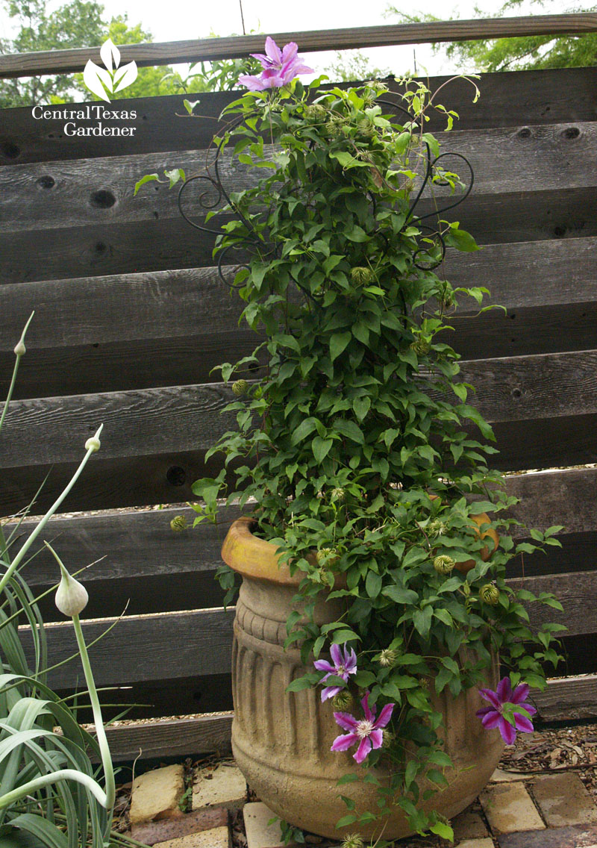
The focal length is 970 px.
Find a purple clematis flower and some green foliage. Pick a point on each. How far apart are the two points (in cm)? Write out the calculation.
Purple clematis flower: pixel (275, 67), depth ≈ 176.3 cm
Green foliage: pixel (367, 416), depth ≈ 187.2 cm
Gap across the image ≈ 65.6 cm
Depth gap = 187.2 - 176.3 = 10.9 cm
Total distance = sqrt(gap across the image^2 + depth gap^2) = sqrt(65.6^2 + 10.9^2) = 66.5 cm
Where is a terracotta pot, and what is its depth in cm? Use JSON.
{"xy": [309, 722], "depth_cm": 180.5}
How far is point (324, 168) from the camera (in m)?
1.771
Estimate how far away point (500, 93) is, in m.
2.187
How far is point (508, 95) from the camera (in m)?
2.189
